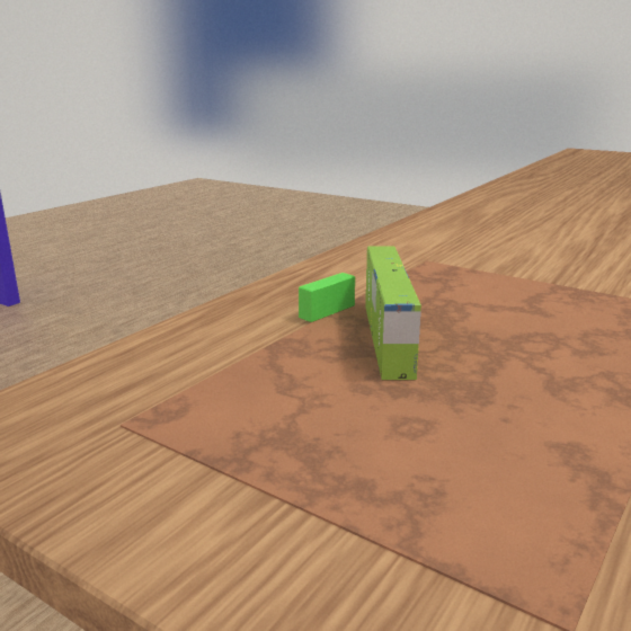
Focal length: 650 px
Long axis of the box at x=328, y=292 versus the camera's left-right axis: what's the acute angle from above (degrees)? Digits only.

46

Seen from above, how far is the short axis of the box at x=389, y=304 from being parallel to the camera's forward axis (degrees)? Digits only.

90

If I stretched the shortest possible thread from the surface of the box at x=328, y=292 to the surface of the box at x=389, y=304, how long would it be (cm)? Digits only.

0.9

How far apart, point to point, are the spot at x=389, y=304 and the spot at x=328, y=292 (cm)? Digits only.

12.1

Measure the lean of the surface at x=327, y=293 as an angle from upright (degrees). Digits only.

1

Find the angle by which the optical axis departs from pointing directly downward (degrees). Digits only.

68

